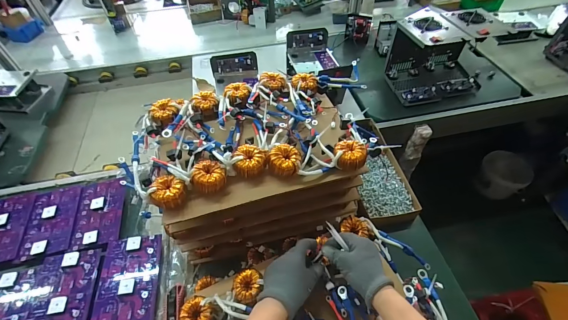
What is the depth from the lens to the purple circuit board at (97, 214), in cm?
76.1
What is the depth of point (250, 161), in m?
0.53
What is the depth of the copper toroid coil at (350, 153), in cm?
55.3
